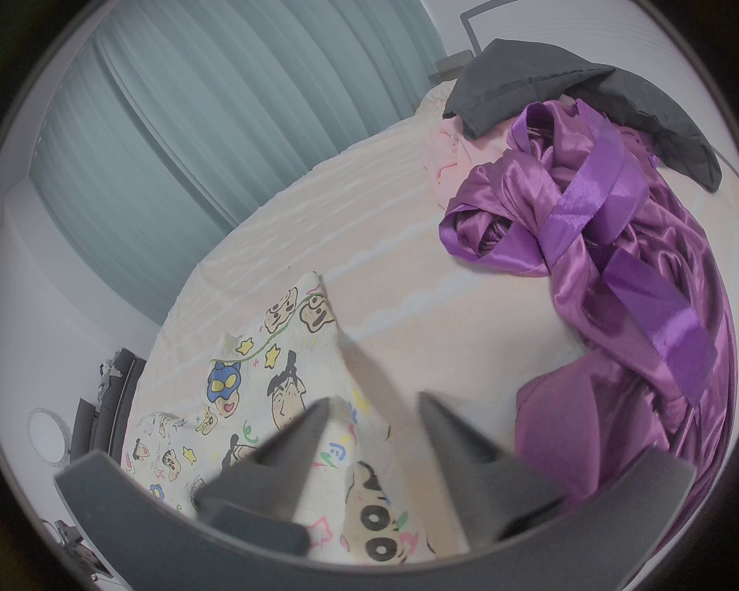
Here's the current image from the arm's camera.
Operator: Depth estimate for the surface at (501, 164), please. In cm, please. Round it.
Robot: Roughly 9 centimetres
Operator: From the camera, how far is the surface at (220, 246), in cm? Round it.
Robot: Roughly 81 centimetres
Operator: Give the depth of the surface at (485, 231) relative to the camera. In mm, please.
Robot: Roughly 109 millimetres
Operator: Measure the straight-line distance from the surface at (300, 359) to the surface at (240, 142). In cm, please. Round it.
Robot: Roughly 134 centimetres
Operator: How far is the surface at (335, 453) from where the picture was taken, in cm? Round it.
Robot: Roughly 8 centimetres
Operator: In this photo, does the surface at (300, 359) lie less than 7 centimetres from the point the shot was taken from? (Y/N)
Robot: N
